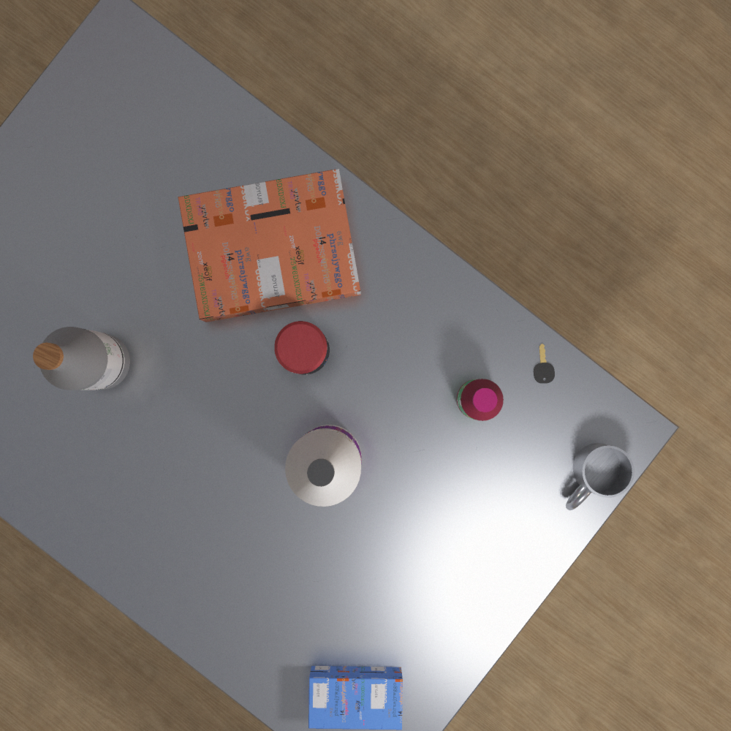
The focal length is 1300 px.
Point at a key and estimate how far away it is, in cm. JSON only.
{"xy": [543, 368], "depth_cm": 173.4}
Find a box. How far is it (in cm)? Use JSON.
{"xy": [269, 245], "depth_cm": 166.6}
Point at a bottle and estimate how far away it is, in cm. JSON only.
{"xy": [324, 466], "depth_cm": 142.4}
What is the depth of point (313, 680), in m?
1.657
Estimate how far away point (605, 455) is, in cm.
173.1
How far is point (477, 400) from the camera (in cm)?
160.9
